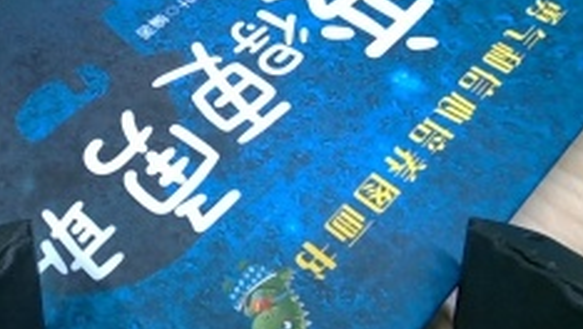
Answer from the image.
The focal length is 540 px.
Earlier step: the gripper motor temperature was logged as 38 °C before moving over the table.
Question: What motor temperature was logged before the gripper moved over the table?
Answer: The logged gripper motor temperature was 38 °C.

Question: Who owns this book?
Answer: I can't tell who owns the book from the photo.

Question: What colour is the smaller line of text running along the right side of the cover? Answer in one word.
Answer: Yellow

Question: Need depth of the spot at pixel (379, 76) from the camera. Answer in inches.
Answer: Around 4.8 inches.

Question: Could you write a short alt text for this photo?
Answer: A book cover printed with Chinese characters lies on a surface between two dark gripper fingers.

